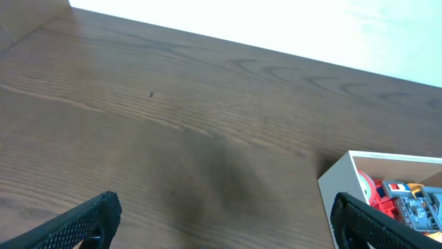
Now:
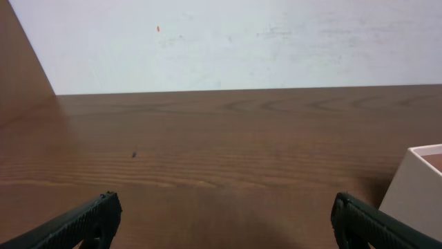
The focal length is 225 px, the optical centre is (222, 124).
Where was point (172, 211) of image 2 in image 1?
[180, 149]
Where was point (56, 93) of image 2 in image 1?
[72, 5]
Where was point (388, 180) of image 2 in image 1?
[337, 158]
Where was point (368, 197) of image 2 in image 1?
[317, 169]
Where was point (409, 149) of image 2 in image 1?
[349, 152]
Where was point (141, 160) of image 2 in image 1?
[158, 101]
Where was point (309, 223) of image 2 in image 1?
[272, 176]
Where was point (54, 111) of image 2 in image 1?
[73, 28]
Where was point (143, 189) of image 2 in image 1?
[159, 127]
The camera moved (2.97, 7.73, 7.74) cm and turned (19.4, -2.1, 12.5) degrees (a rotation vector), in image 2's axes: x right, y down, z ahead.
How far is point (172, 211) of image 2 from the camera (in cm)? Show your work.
In image 1: (180, 149)
Lens distortion: small
Without the rotation = (180, 149) rotated by (-19.4, 2.1, -12.5) degrees = (200, 240)
Parallax in y = 240 − 211 = 29 px
Pixels from centre = 240 − 124 = 116 px
Depth = (focal length × move down − pixels from centre × move ahead) ÷ parallax = (225 × 7.73 − 116 × 7.74) ÷ 29 = (1739.25 − 897.84) ÷ 29 = 841.41 ÷ 29 = 29.0 cm
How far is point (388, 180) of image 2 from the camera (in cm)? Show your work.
In image 1: (337, 158)
Lens distortion: small
Without the rotation = (337, 158) rotated by (-19.4, 2.1, -12.5) degrees = (374, 213)
Parallax in y = 213 − 180 = 33 px
Pixels from centre = 213 − 124 = 89 px
Depth = (focal length × move down − pixels from centre × move ahead) ÷ parallax = (225 × 7.73 − 89 × 7.74) ÷ 33 = (1739.25 − 688.86) ÷ 33 = 1050.39 ÷ 33 = 31.8 cm
